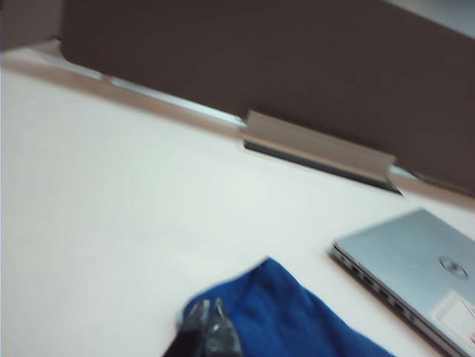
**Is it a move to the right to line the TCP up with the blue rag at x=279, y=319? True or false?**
true

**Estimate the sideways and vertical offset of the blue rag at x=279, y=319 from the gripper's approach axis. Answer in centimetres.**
4.0 cm right / 18.2 cm down

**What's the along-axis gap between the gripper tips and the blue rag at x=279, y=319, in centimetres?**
14.4 cm

